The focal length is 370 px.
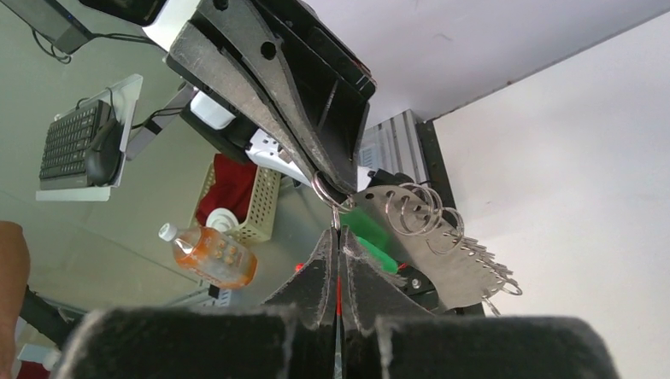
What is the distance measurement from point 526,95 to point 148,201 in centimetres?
127.3

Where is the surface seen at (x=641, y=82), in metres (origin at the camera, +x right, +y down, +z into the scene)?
(0.451, -0.158, 0.529)

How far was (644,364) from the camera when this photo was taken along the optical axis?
0.362 m

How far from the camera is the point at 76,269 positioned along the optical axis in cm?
162.9

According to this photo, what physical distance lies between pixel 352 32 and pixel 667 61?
19.10 inches

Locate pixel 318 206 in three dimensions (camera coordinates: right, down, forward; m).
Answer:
(-0.034, 0.037, 0.776)

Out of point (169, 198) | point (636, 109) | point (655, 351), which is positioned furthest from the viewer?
point (169, 198)

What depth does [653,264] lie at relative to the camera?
0.403 meters

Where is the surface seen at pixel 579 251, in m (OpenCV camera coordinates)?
(0.309, 0.078, 0.453)

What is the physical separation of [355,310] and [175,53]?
0.564ft

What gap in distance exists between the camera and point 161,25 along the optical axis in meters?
0.199

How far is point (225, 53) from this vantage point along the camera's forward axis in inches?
7.29

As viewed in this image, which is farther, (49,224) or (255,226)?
(49,224)

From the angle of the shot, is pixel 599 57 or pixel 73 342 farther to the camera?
pixel 599 57

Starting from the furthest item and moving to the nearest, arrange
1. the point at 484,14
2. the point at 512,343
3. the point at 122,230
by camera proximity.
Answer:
1. the point at 122,230
2. the point at 484,14
3. the point at 512,343

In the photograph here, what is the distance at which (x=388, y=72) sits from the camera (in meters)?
0.726

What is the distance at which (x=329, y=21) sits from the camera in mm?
654

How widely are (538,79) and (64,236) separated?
1.702 m

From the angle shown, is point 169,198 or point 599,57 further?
point 169,198

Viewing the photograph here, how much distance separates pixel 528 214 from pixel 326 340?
0.548 meters

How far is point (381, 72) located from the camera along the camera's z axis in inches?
28.63

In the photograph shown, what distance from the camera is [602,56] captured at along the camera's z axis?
1.945 feet

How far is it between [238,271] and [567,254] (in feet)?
1.854
